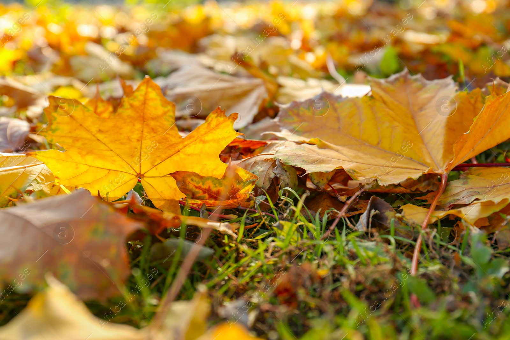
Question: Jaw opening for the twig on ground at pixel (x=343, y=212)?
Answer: 3 millimeters

